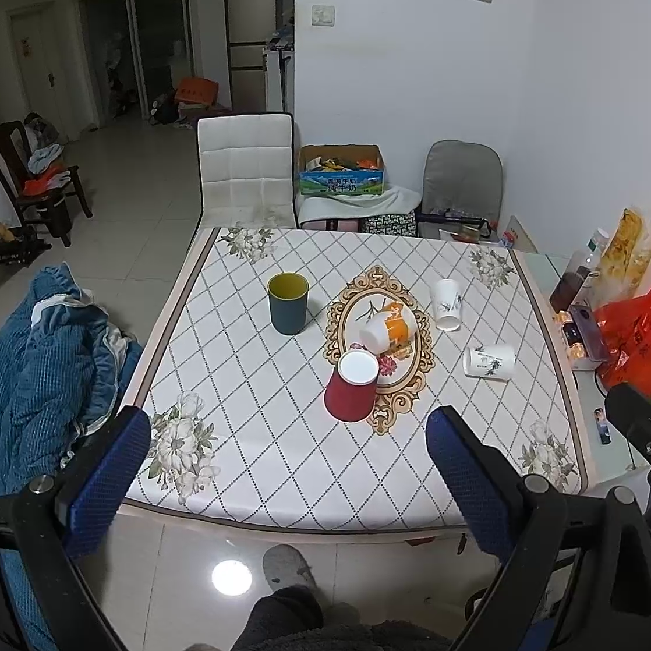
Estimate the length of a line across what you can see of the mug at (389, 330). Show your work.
Actual span ≈ 7.2 cm
Opposite edges: (376, 314), (401, 344)
Span in the image = √((401 − 376)² + (344 − 314)²) = 39 px
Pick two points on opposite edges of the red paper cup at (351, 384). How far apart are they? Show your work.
Actual span ≈ 7.0 cm
Opposite edges: (330, 380), (375, 389)
Span in the image = √((375 − 330)² + (389 − 380)²) = 46 px
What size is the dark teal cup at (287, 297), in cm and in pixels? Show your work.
Actual span ≈ 11.8 cm
Opposite edges: (287, 272), (287, 335)
Span in the image = 335 − 272 = 63 px
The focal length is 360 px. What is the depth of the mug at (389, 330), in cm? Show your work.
Depth = focal length × actual span ÷ span in the image = 360 × 7.2 ÷ 39 = 66.5 cm
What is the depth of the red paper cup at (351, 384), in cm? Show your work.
Depth = focal length × actual span ÷ span in the image = 360 × 7.0 ÷ 46 = 54.8 cm
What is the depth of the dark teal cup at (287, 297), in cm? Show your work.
Depth = focal length × actual span ÷ span in the image = 360 × 11.8 ÷ 63 = 67.4 cm
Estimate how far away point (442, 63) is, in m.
1.105
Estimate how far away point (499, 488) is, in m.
0.067
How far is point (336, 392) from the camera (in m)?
0.537
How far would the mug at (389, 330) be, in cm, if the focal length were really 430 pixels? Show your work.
Depth = focal length × actual span ÷ span in the image = 430 × 7.2 ÷ 39 = 79.4 cm
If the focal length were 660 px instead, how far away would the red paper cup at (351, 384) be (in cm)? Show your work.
Depth = focal length × actual span ÷ span in the image = 660 × 7.0 ÷ 46 = 100.4 cm
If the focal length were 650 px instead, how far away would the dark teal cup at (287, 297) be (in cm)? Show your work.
Depth = focal length × actual span ÷ span in the image = 650 × 11.8 ÷ 63 = 121.7 cm
